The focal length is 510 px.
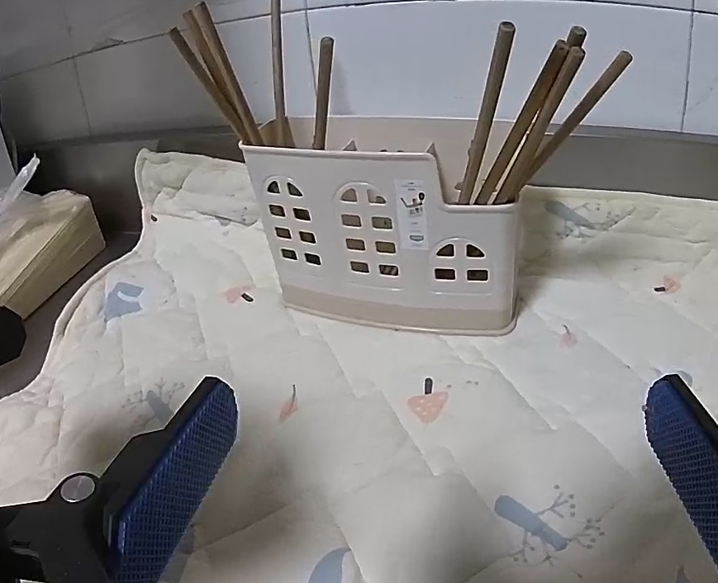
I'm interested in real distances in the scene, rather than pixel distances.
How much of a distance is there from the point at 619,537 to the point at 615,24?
36.6 cm

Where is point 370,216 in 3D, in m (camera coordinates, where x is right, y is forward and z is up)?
(0.007, 0.331, 0.049)

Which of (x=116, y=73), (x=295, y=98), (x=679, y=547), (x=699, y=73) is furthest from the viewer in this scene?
(x=116, y=73)

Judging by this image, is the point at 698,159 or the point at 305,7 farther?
the point at 305,7

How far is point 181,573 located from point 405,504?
134 millimetres

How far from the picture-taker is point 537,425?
0.955 feet

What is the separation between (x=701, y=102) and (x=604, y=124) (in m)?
0.090

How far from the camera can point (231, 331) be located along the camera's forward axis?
0.405 metres

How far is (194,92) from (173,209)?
125 mm

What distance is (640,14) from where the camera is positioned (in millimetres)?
310

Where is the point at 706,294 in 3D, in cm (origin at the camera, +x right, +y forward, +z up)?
(28.1, 34.7, -0.9)

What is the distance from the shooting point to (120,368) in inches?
15.06

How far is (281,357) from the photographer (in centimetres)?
37.7

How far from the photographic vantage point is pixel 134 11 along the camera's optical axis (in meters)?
0.447

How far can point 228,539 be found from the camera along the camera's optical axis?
25.8 cm

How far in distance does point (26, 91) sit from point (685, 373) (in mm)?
816

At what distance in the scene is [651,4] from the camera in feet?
0.991

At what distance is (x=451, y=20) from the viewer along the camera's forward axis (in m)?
0.367

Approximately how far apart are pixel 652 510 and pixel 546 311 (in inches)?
7.29

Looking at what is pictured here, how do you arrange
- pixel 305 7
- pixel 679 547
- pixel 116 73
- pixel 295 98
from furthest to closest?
pixel 116 73, pixel 295 98, pixel 305 7, pixel 679 547

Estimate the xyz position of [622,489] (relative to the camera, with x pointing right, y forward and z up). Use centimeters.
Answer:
(14.1, 24.1, -11.5)

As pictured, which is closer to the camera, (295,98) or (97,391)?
(97,391)

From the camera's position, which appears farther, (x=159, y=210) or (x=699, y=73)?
(x=159, y=210)
